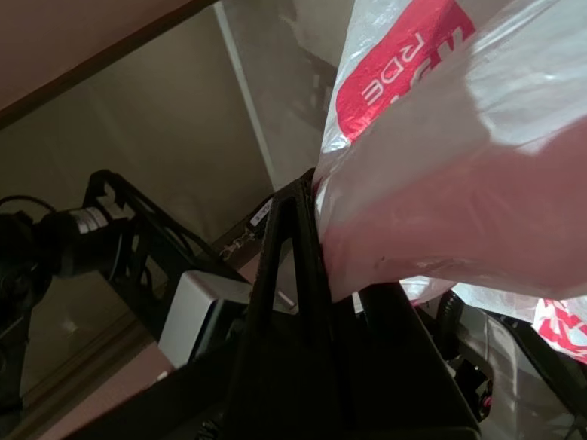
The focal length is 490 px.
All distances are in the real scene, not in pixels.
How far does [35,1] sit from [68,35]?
5.9 centimetres

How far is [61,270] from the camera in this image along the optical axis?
0.555 meters

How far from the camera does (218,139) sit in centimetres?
115.8

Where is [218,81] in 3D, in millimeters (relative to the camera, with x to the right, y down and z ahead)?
(-170, -310, 1081)

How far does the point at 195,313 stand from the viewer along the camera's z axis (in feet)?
1.718

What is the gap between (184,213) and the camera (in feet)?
3.911

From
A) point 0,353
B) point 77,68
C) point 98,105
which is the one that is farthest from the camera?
point 98,105

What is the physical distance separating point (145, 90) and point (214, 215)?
40.5 centimetres

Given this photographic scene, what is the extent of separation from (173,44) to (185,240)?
1.788ft

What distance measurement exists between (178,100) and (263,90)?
188mm

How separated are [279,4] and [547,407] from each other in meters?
0.713

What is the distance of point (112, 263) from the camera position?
599 mm

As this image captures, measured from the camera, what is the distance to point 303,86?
94.1cm

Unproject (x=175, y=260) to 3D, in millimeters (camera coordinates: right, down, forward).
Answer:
(-137, 46, 557)

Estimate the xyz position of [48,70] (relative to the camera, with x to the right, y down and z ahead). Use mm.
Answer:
(-330, -201, 637)

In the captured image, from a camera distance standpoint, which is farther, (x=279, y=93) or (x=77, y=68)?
(x=279, y=93)

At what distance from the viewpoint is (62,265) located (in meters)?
0.550

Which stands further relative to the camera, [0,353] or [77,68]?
[77,68]

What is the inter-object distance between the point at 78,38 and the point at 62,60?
0.129 feet

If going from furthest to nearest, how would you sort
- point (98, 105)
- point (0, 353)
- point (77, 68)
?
point (98, 105) > point (77, 68) > point (0, 353)

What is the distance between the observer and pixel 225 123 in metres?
1.153

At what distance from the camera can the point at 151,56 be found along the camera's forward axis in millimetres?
935
